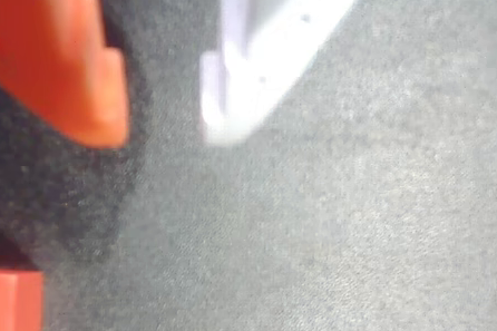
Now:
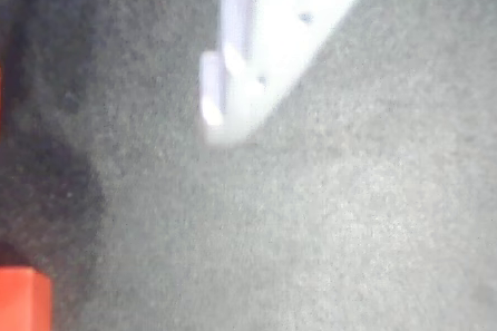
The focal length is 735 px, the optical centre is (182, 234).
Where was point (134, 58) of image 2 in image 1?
[144, 26]
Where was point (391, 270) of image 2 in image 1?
[418, 277]
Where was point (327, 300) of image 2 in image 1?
[344, 307]
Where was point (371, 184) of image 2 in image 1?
[402, 180]
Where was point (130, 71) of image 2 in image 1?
[140, 42]
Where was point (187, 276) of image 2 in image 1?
[193, 275]
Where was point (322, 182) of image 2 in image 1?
[348, 175]
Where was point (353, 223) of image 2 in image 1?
[379, 223]
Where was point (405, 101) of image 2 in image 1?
[445, 88]
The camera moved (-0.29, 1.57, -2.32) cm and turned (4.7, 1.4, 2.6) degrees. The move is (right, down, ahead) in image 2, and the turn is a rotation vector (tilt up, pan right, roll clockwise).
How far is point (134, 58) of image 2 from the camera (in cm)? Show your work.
Same point in image 1: (144, 26)
Lens distortion: small
Without the rotation = (144, 26) rotated by (-4.7, -1.4, -2.6) degrees = (119, 92)
Shift in y = 92 - 58 = 34 px
Pixels from centre = 92 - 234 = -142 px
Depth = (focal length × move down - pixels from centre × move ahead) / shift = (735 × 1.57 - (-142) × (-2.32)) / 34 = (1153.95 - 329.44) / 34 = 824.51 / 34 = 24.3 cm
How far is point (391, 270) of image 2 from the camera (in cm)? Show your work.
Same point in image 1: (418, 277)
Lens distortion: small
Without the rotation = (418, 277) rotated by (-4.7, -1.4, -2.6) degrees = (403, 327)
Shift in y = 327 - 270 = 57 px
Pixels from centre = 327 - 234 = 93 px
Depth = (focal length × move down - pixels from centre × move ahead) / shift = (735 × 1.57 - 93 × (-2.32)) / 57 = (1153.95 - (-215.76)) / 57 = 1369.71 / 57 = 24.0 cm
